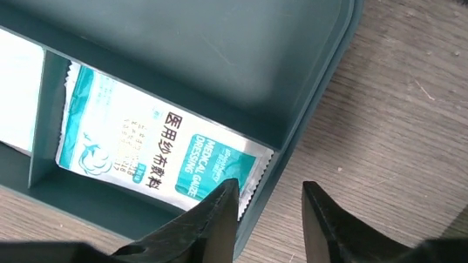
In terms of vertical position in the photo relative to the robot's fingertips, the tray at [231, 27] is further up.
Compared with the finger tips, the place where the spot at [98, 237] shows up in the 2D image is lower.
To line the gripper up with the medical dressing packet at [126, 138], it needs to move 6.9 centimeters to the left.
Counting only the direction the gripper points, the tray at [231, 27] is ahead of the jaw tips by 5.2 centimeters.
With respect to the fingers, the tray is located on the left.
